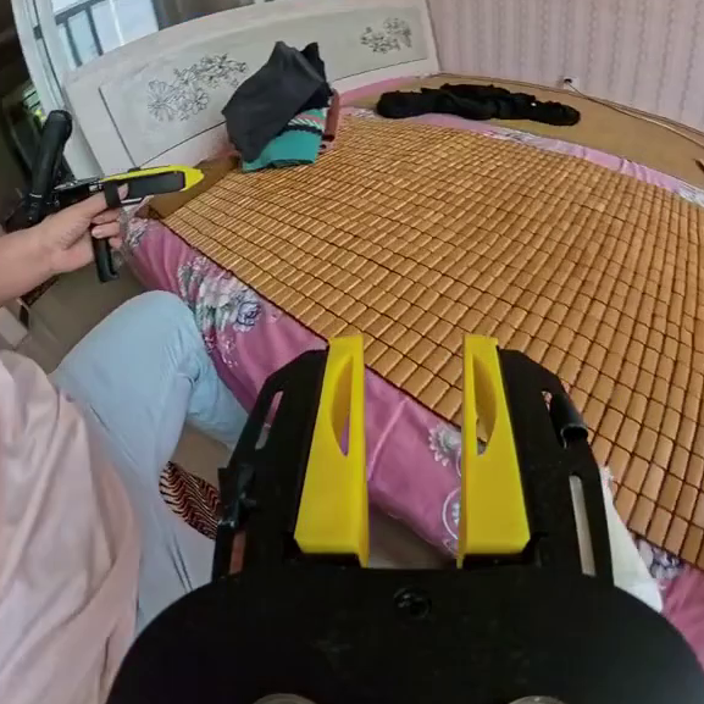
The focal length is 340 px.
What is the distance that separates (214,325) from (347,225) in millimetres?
285

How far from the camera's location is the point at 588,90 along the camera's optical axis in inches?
40.08

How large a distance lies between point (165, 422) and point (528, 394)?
45.9 cm

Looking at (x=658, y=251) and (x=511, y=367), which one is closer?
(x=511, y=367)

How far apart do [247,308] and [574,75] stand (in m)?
1.76

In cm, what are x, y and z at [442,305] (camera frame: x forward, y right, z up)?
(42.7, 11.7, 6.0)

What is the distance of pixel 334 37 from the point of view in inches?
41.83

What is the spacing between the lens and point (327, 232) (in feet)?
1.91

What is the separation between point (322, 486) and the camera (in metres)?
0.07

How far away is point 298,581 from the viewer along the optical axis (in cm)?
5.0

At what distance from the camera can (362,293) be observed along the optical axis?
47.0 centimetres

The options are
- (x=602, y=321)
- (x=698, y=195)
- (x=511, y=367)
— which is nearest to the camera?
(x=511, y=367)

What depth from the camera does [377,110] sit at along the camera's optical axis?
105.0 cm

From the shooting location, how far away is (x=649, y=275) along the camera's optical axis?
0.38 m

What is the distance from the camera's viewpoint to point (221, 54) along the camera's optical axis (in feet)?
2.81

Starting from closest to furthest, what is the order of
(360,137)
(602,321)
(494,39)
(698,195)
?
(602,321), (698,195), (360,137), (494,39)

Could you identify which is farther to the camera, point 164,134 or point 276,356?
point 164,134

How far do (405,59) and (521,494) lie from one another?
6.434 feet

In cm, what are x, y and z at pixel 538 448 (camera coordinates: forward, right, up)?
(6.9, 4.3, -2.3)

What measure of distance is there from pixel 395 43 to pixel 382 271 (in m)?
1.57

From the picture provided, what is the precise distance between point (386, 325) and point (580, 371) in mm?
244

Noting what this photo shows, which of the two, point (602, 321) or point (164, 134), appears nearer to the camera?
point (602, 321)

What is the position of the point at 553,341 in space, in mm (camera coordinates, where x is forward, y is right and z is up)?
(359, 241, 11)
